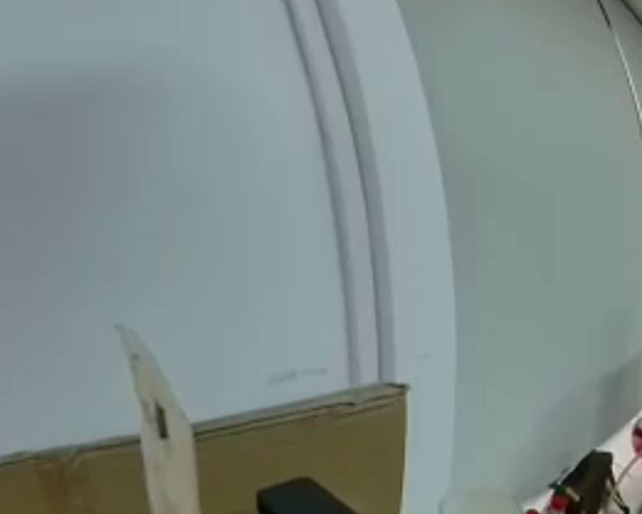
1. Which object has the greater depth, the point at (95, 221) or the point at (351, 275)?
1. the point at (95, 221)
2. the point at (351, 275)
2
2. I want to know how far the point at (371, 315) is from the camera.
1. 7 inches
2. 15 inches
3. 30 inches
2
3. In this picture, how far from the camera is the point at (196, 109)?
1. 7 inches
2. 13 inches
2
